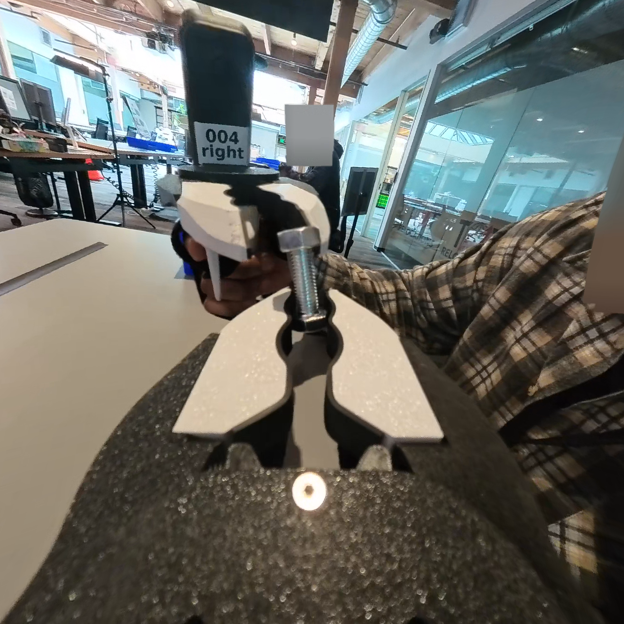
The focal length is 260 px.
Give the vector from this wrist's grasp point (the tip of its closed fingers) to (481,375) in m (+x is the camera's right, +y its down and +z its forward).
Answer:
(0.217, 0.091, 0.191)

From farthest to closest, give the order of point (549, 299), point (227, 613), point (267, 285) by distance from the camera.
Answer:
1. point (549, 299)
2. point (267, 285)
3. point (227, 613)

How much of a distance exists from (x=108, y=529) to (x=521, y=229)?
441 millimetres

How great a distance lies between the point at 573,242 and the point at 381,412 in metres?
0.347

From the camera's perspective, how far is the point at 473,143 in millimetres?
3072

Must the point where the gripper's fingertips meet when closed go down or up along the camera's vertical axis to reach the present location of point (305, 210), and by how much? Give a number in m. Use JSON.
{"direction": "up", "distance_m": 0.039}

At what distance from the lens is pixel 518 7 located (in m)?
2.179

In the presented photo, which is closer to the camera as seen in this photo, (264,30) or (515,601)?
(515,601)

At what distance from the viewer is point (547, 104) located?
225.5cm

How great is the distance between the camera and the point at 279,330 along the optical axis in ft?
0.317

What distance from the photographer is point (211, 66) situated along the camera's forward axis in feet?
0.546

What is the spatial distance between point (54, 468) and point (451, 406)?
275 millimetres

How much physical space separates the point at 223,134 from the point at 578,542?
1.420 feet

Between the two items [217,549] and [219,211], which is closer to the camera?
[217,549]

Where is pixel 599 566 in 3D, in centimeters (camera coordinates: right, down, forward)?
(22.4, 19.8, 20.4)

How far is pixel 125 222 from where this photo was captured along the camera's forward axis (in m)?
3.001

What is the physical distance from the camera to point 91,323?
0.340 m

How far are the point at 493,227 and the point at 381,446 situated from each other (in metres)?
3.292

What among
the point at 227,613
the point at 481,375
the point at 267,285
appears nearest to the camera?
the point at 227,613

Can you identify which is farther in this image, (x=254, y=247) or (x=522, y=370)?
(x=522, y=370)

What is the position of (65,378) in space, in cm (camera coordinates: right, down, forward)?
(-24.7, 6.7, 26.2)

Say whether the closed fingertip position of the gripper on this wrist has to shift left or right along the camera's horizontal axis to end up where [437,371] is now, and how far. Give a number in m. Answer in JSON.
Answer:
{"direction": "right", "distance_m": 0.040}

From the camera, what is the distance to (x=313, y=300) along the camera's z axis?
0.111m

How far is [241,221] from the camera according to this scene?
4.34 inches

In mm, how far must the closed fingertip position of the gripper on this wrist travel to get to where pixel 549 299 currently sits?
290

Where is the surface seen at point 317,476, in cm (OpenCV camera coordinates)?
(0.1, 3.2, 5.2)

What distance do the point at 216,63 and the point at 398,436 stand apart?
0.753 ft
